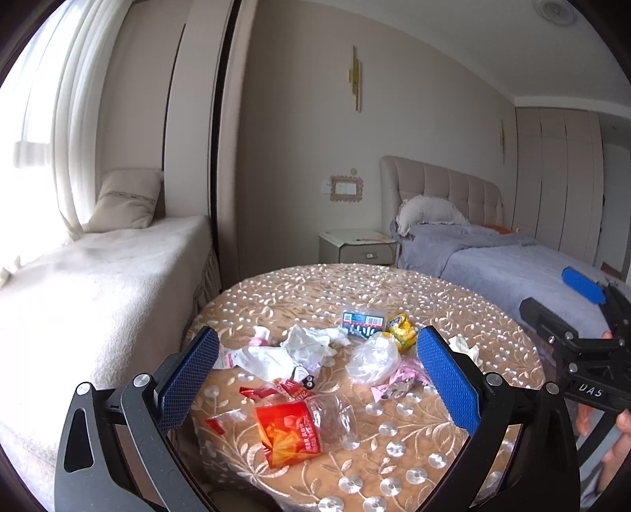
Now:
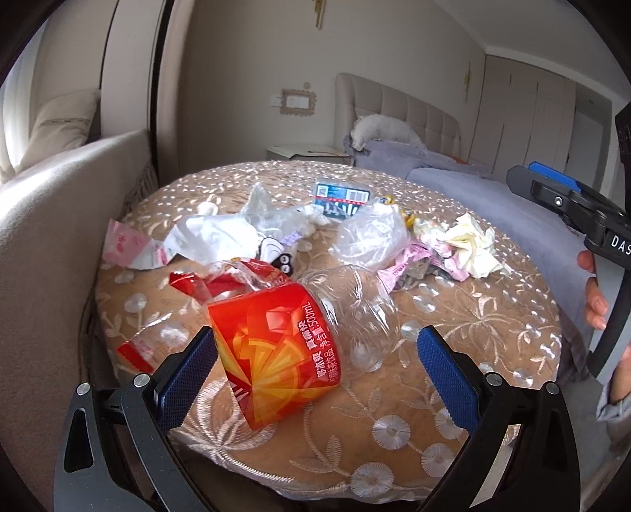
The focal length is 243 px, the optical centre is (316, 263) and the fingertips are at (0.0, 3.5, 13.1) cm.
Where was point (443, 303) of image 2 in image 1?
[422, 408]
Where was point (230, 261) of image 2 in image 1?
[274, 382]
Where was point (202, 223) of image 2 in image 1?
[258, 351]
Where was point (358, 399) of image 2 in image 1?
[336, 463]
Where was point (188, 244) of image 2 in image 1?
[249, 363]
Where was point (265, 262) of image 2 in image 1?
[296, 382]
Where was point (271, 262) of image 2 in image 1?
[300, 381]
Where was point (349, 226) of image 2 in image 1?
[359, 354]
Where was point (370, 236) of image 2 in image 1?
[371, 362]
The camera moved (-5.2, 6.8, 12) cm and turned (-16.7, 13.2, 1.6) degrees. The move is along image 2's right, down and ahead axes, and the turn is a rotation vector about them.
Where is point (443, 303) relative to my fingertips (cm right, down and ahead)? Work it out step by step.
Same point in image 1: (422, 408)
Lens distortion: too large to triangulate
Depth ≈ 22.5 cm
Right of the camera ≈ 13.2 cm
Down from the camera ≈ 4.2 cm
From the fingertips = (right, down, depth) − fingertips = (13.2, 4.2, 22.5) − (0.0, 3.5, 13.1) = (13.2, 0.7, 9.4) cm
Between the fingers? no
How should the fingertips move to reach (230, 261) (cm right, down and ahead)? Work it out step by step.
Same point in image 1: (274, 382)
Lens distortion: too large to triangulate
Depth ≈ 15.5 cm
Right of the camera ≈ -5.7 cm
Down from the camera ≈ -0.1 cm
From the fingertips = (right, down, depth) − fingertips = (-5.7, -0.1, 15.5) − (0.0, 3.5, 13.1) = (-5.7, -3.6, 2.4) cm
Between the fingers? no
